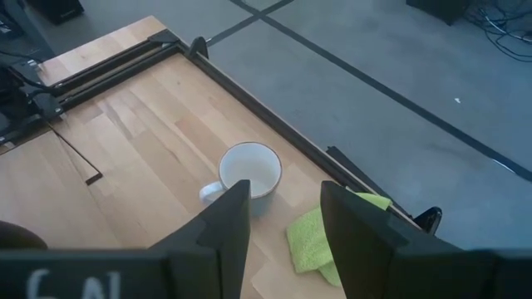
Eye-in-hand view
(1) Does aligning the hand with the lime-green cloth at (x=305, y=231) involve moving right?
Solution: yes
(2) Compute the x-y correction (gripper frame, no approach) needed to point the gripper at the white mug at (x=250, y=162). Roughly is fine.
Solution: left: 35 mm, then down: 106 mm
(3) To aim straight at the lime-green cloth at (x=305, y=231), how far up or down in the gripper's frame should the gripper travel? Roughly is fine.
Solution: down: 217 mm
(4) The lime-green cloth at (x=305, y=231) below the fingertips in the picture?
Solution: yes
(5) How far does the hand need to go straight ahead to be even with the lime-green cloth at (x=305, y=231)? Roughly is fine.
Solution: 260 mm
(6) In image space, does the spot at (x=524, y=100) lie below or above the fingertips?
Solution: above
